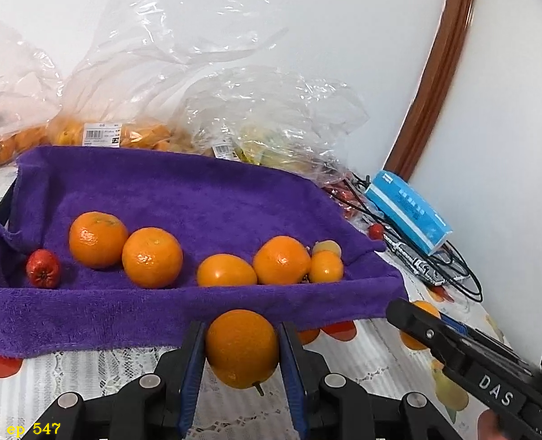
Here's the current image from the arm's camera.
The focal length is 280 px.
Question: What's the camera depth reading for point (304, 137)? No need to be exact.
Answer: Approximately 0.35 m.

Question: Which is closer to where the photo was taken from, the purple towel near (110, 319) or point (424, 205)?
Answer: The purple towel near (110, 319) is nearer.

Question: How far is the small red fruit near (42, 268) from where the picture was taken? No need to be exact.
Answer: About 0.12 m.

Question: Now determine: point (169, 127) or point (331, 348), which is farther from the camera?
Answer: Looks like point (169, 127).

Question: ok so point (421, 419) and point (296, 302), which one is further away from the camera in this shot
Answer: Point (296, 302), I'd say.

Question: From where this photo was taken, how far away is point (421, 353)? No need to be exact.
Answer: Estimated at 0.22 m.

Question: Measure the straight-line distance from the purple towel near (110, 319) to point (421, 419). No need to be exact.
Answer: They're about 0.14 m apart.

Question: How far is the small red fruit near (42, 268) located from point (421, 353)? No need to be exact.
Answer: Roughly 0.31 m in a straight line.

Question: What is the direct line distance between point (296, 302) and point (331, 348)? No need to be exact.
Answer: Somewhere around 0.05 m.

